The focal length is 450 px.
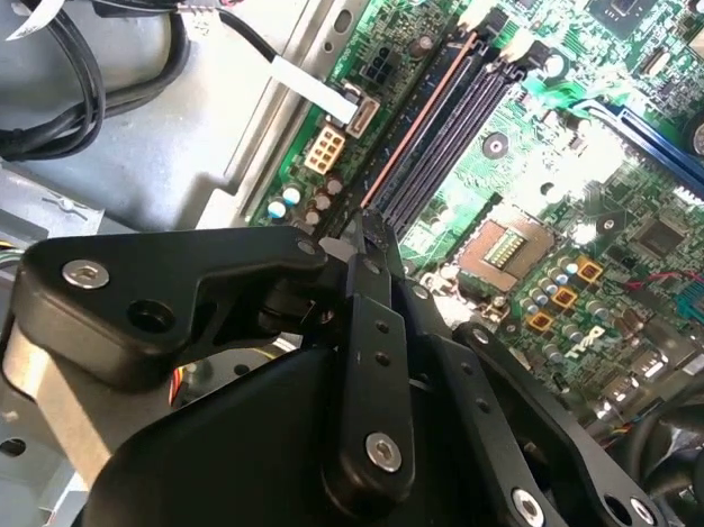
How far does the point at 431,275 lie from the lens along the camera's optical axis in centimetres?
23.1

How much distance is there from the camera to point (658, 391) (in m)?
0.24

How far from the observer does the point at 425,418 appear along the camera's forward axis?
0.08 metres

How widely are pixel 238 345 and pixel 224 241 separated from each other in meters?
0.03

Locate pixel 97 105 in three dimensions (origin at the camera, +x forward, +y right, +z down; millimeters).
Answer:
(181, -105, -65)

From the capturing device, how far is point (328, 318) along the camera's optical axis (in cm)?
10.9

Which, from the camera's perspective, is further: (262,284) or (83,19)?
(83,19)

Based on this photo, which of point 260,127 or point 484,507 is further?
point 260,127

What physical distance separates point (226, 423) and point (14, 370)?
36mm

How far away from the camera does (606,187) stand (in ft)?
0.70

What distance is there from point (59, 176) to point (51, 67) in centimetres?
5.2

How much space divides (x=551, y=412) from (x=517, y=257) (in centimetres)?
14.4

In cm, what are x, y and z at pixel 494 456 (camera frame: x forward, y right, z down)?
(7.1, 2.3, 3.1)

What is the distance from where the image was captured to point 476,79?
0.18 meters

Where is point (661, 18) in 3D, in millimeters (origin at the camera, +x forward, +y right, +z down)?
(179, 126, -100)

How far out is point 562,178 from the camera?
0.21 metres

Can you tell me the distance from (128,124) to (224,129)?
0.148ft

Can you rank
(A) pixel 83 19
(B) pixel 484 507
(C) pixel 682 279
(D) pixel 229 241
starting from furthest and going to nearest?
(C) pixel 682 279, (A) pixel 83 19, (D) pixel 229 241, (B) pixel 484 507

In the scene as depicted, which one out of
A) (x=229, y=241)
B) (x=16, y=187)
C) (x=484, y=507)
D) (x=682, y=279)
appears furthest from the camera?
(x=682, y=279)

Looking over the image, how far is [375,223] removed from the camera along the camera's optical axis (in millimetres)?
154

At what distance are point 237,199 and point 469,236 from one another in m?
0.12

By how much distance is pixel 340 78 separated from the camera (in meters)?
0.19

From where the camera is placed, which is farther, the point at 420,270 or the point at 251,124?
the point at 420,270
